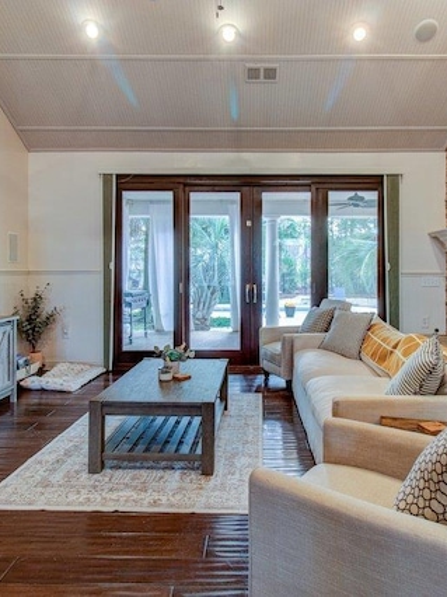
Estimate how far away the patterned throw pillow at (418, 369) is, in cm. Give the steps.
Opposite edges: (436, 337), (392, 395)
True size ≈ 35.3 cm
Size in the image = √((436 − 392)² + (395 − 337)²) = 73 px
Focal length ≈ 480 px
Depth = focal length × true size / size in the image = 480 × 35.3 / 73 = 232.1 cm
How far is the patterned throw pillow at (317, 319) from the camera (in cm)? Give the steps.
Opposite edges: (300, 331), (335, 308)
True size ≈ 42.5 cm
Size in the image = √((335 − 300)² + (331 − 308)²) = 42 px
Depth = focal length × true size / size in the image = 480 × 42.5 / 42 = 485.7 cm
